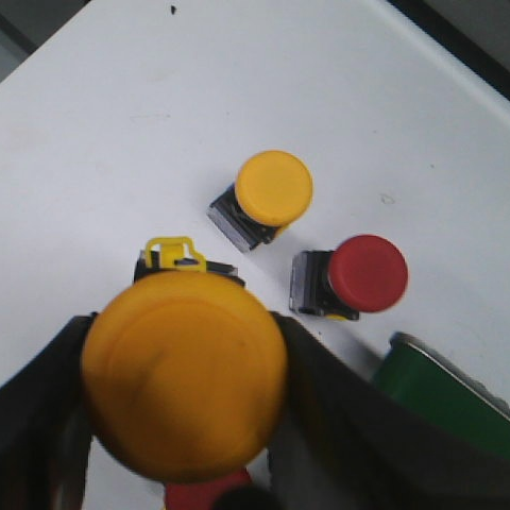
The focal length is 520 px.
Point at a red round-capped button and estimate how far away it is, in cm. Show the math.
Location: (368, 268)
Opposite edges: (340, 245), (396, 301)
Span in the image = √((396 - 340)² + (301 - 245)²) = 79 px
Physical span ≈ 3.6 cm
Depth = focal length · physical span / span in the image = 520 · 3.6 / 79 = 23.7 cm
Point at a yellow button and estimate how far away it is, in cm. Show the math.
Location: (184, 358)
Opposite edges: (184, 272), (184, 481)
Span in the image = 481 - 272 = 209 px
Physical span ≈ 4.0 cm
Depth = focal length · physical span / span in the image = 520 · 4.0 / 209 = 10.0 cm
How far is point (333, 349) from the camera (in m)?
0.312
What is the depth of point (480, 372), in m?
0.319
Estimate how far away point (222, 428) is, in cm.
10.0
